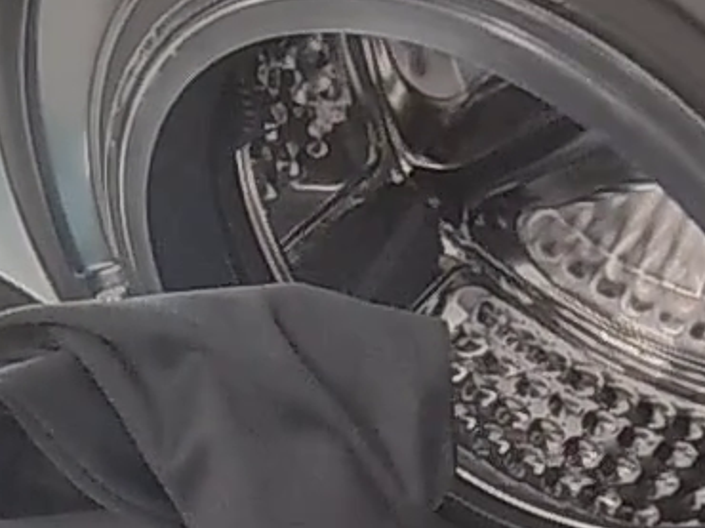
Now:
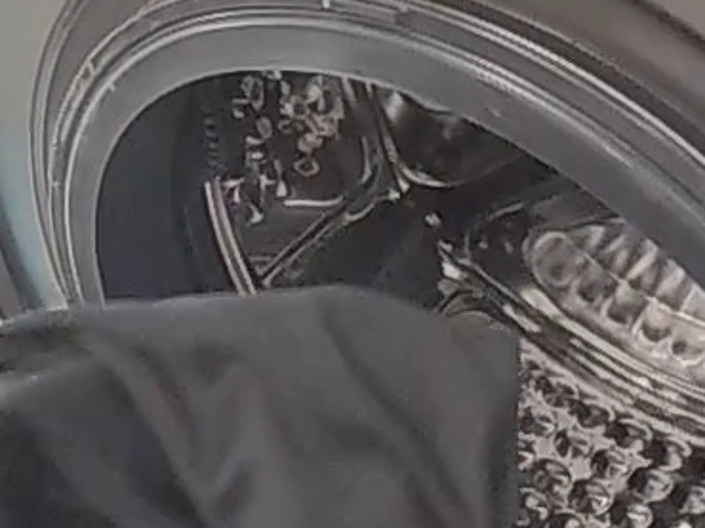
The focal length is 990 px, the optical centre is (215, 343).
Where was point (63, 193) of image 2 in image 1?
[120, 152]
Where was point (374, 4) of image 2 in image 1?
out of view
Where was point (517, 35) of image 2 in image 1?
out of view
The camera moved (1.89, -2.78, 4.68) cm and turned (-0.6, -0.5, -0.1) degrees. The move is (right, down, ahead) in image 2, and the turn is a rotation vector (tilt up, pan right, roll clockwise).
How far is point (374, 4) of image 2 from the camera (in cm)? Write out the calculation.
Same point in image 1: out of view, so can't triangulate
Depth ≈ 20.3 cm
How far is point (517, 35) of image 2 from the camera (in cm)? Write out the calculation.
Same point in image 1: out of view, so can't triangulate
Depth ≈ 18.9 cm
